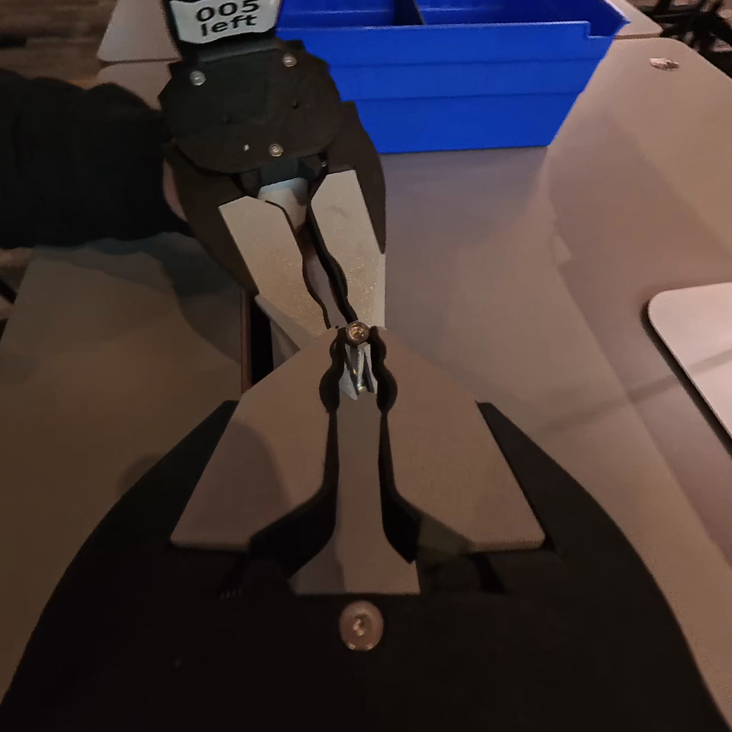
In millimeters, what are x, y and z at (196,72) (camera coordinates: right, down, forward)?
(-72, -123, 158)

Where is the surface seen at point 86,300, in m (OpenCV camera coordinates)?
(-0.202, -0.046, 0.267)

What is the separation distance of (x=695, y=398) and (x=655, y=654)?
26.2cm

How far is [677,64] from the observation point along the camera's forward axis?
19.35 inches

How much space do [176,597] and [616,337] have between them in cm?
30.0

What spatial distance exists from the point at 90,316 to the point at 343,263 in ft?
0.673

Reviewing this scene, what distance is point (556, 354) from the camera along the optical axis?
0.855ft

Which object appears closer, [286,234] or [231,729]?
[231,729]

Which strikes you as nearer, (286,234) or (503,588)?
(503,588)

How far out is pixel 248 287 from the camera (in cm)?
15.9

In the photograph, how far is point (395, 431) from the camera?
8.8 cm

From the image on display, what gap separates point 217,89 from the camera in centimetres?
15.9

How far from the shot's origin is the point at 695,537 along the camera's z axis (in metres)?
0.204

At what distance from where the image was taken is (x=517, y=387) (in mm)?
246

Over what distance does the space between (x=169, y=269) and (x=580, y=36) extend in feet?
1.196

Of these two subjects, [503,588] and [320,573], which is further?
[320,573]

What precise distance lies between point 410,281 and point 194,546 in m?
0.253

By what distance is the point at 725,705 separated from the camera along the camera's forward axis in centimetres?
16.9

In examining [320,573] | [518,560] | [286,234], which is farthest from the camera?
[320,573]

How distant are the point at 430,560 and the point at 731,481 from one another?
0.819 ft

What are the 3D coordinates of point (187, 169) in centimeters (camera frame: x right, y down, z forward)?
(-7.6, -8.3, 15.8)

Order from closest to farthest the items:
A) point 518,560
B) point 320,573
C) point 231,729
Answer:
1. point 231,729
2. point 518,560
3. point 320,573

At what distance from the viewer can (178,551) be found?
62 mm
